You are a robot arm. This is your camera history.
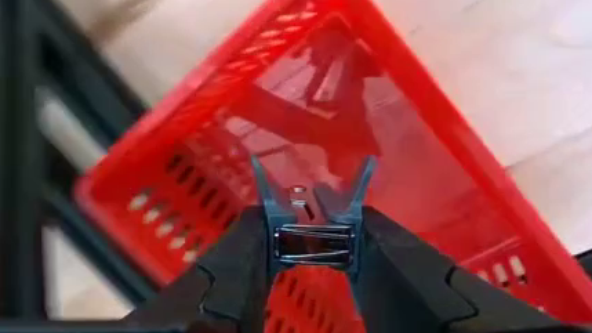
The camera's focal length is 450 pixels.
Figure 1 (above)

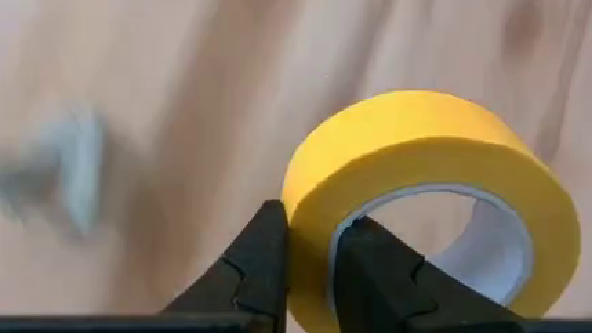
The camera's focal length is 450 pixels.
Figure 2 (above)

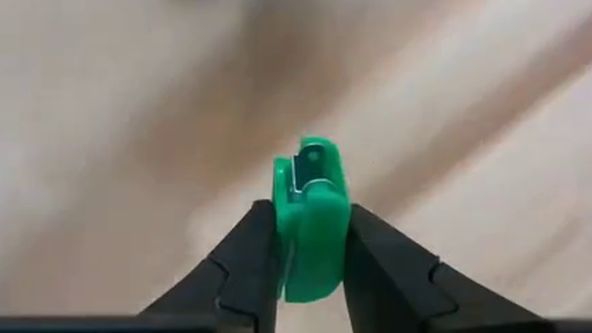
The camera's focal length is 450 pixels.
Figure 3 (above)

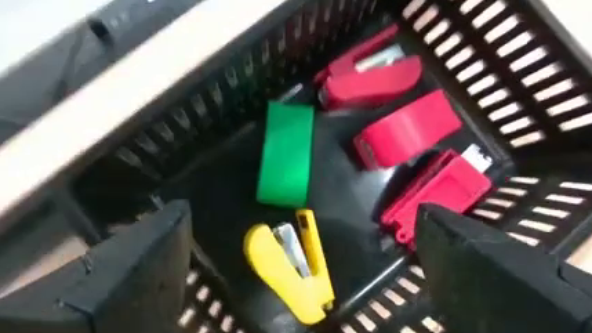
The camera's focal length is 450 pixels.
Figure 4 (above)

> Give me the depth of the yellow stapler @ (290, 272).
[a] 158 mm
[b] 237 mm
a
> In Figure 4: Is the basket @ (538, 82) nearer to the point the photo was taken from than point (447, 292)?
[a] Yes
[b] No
b
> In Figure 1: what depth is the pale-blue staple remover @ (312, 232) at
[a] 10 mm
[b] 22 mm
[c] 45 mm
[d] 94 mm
d
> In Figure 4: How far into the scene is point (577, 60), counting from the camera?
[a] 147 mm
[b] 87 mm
a
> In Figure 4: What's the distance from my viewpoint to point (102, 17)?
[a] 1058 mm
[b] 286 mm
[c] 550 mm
c
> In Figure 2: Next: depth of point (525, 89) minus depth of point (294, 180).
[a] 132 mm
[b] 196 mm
a
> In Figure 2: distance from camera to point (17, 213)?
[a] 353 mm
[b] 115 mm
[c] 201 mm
c
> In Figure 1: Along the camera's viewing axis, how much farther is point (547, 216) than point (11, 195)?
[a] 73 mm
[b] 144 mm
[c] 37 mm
a
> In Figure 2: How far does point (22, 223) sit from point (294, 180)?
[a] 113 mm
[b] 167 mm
b
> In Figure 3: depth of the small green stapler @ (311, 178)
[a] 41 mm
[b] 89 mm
b
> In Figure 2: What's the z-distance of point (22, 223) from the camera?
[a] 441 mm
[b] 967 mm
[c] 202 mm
c
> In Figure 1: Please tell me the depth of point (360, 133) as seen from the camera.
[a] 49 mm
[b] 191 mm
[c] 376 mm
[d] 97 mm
b
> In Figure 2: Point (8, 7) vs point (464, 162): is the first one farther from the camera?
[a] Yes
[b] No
a
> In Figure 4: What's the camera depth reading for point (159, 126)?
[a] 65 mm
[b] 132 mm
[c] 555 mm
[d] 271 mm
b
